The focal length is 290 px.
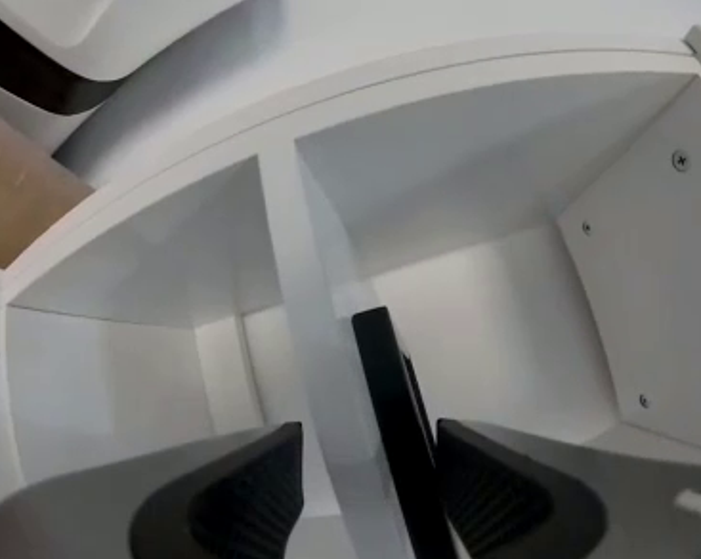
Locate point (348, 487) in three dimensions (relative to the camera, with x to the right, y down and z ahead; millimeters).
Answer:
(-2, 75, 90)

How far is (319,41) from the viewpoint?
44.8 centimetres

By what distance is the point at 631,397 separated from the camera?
8.05 inches

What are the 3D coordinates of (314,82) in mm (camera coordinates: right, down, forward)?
(-17, -84, 110)

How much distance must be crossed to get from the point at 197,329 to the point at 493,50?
15.22 inches

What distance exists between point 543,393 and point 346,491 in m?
0.281

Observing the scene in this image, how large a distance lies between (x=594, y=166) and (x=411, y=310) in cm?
22.8

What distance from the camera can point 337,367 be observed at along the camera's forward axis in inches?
3.35

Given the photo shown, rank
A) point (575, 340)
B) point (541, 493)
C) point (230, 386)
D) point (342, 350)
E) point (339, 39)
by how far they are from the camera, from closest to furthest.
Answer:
1. point (541, 493)
2. point (342, 350)
3. point (575, 340)
4. point (230, 386)
5. point (339, 39)

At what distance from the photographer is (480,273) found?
31.0 centimetres

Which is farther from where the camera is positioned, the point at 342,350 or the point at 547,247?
the point at 547,247

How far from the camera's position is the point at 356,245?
0.224 meters

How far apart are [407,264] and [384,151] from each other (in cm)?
20.9

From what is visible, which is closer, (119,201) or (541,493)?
(541,493)

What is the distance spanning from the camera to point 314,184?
126 mm

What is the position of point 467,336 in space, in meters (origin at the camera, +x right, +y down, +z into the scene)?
(0.128, 0.064, 0.298)

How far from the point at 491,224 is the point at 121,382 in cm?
37.6

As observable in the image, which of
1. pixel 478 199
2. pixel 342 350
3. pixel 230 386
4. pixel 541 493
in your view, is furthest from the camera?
pixel 230 386

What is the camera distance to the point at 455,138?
12.4 centimetres

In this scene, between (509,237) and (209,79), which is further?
(209,79)

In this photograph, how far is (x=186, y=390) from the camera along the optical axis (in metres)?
0.294

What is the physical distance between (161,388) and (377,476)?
0.271 metres

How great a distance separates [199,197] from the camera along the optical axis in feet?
0.400
